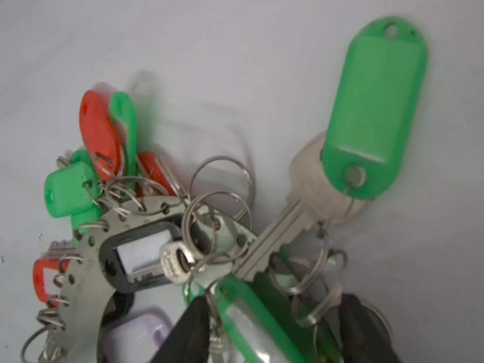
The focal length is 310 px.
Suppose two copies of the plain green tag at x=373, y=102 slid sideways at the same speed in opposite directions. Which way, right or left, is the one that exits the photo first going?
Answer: right
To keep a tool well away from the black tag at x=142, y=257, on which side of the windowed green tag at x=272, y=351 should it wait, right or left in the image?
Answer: right
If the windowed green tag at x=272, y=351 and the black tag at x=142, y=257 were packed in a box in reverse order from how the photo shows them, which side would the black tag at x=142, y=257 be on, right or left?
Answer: right
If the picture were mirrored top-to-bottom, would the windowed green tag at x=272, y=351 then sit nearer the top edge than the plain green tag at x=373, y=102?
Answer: yes
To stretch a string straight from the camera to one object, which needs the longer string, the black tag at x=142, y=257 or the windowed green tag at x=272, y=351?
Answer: the black tag
